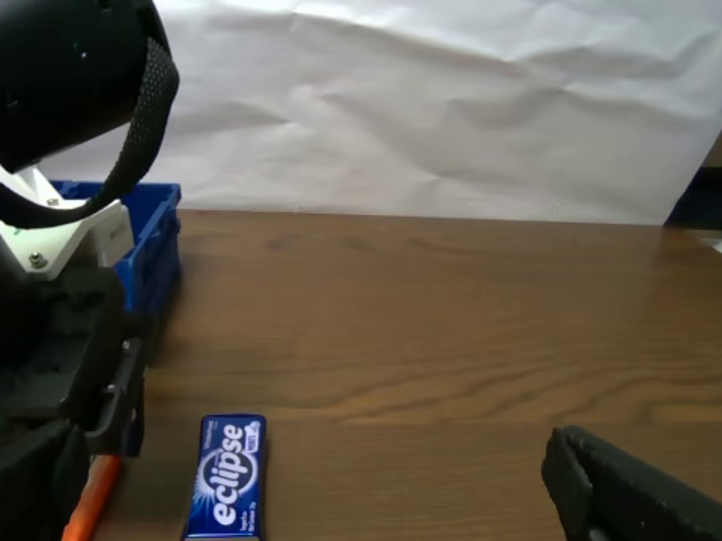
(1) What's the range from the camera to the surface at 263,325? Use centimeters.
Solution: 41.3
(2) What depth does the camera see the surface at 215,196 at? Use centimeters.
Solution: 59.4
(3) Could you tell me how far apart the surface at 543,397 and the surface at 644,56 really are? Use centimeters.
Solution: 43.6
